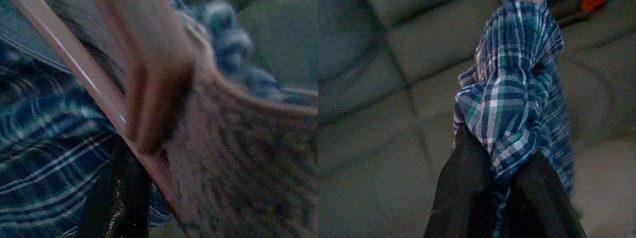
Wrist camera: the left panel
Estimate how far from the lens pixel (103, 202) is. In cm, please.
Close to 6.3 cm.
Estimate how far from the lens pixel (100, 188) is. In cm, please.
Close to 6.7 cm.
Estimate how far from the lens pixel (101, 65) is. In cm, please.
Close to 8.6 cm.
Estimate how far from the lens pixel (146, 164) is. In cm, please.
Close to 7.1 cm.
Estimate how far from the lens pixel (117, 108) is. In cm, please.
Close to 7.5 cm.
